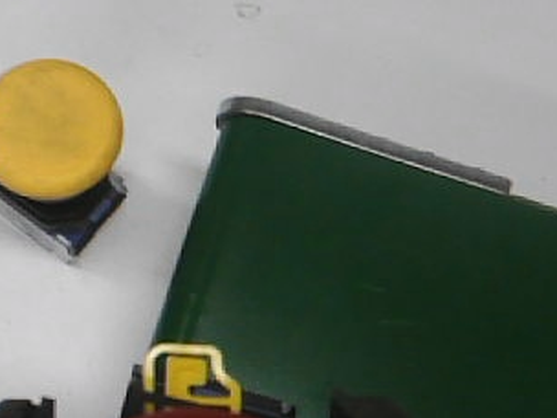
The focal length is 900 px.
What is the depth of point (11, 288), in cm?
29.6
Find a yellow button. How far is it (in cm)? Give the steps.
Position in the image: (46, 118)
Edge pixels: (49, 59), (49, 200)
Size in the image = 200 - 59 = 141 px
True size ≈ 3.8 cm
Distance from the camera = focal length × true size / size in the image = 900 × 3.8 / 141 = 24.3 cm
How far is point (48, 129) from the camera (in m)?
0.23
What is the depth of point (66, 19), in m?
0.32
